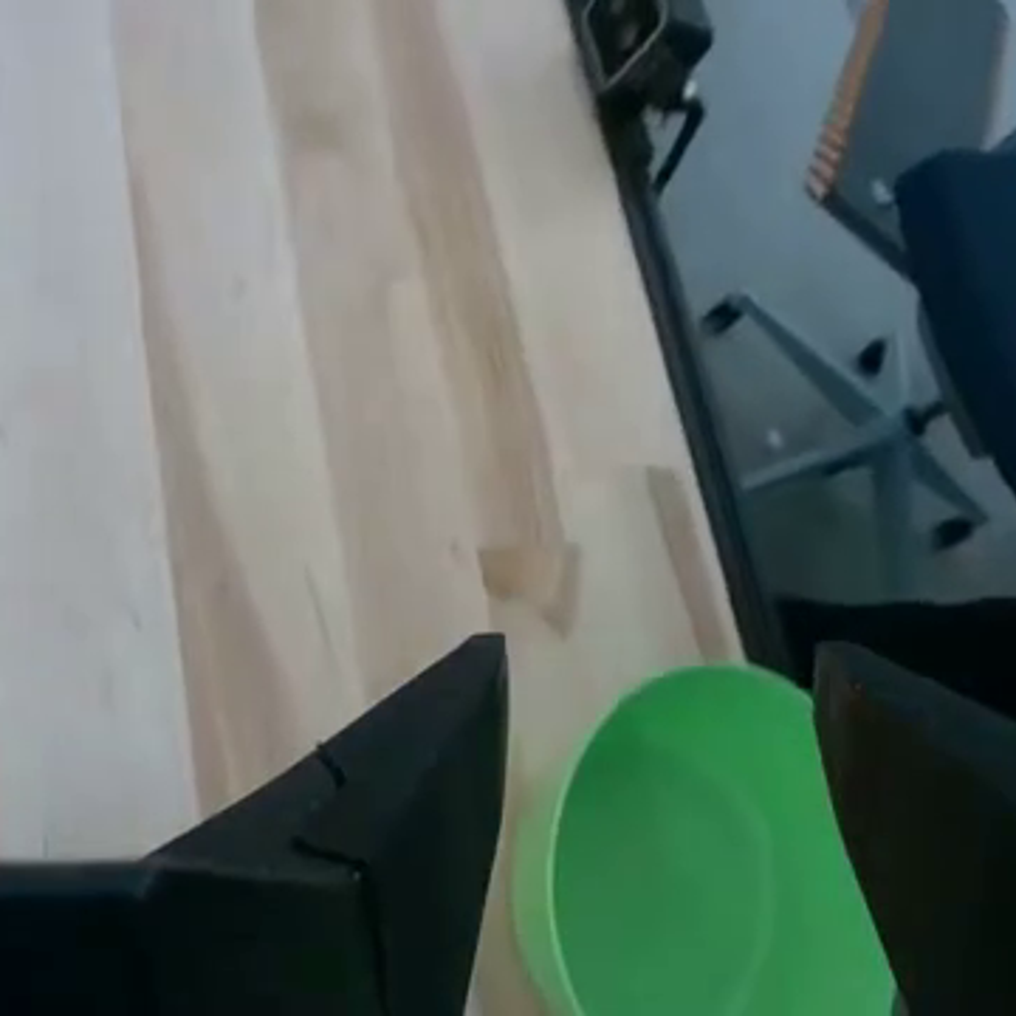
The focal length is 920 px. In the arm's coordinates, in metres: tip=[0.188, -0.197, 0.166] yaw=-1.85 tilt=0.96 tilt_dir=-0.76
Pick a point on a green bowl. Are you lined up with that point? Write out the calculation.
Green bowl: pixel (701, 848)
Spot straight below the gripper: (255, 837)
Offset right in the image ≈ 0.139 m
Offset up in the image ≈ 0.005 m
Image right, in the arm's axes = (cos(yaw), sin(yaw)) = (cos(-1.85), sin(-1.85)) = (-0.276, -0.961)
Image up, in the arm's axes = (-sin(yaw), cos(yaw)) = (0.961, -0.276)
Move = offset right × image right + offset up × image up = 0.139 × (-0.276, -0.961) + 0.005 × (0.961, -0.276) = (-0.034, -0.135) m
New position = tip + move = (0.188, -0.197) + (-0.034, -0.135) = (0.154, -0.332) m
Length of the move = √((-0.034)² + (-0.135)²) = 0.139 m
Lined up (within 0.02 m)? 0.139 ≥ 0.02, so no
